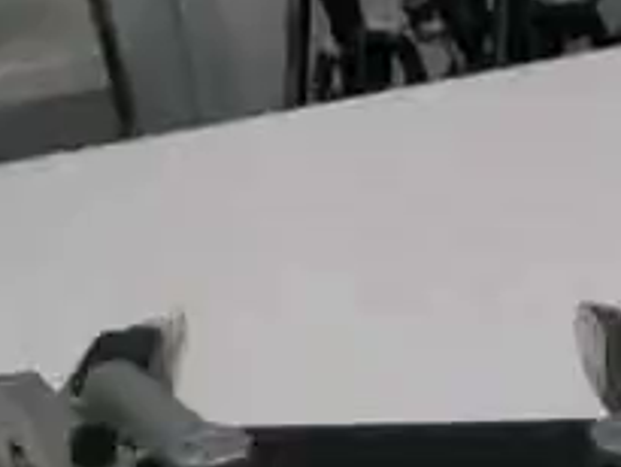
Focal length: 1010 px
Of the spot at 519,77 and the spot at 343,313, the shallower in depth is the spot at 343,313.
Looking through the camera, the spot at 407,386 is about 39.8 centimetres away.
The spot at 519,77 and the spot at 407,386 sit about 32.6 centimetres from each other.
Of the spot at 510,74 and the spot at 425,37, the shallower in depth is the spot at 510,74.
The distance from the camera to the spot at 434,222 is 50.9 centimetres.
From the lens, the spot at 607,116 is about 58.2 centimetres away.
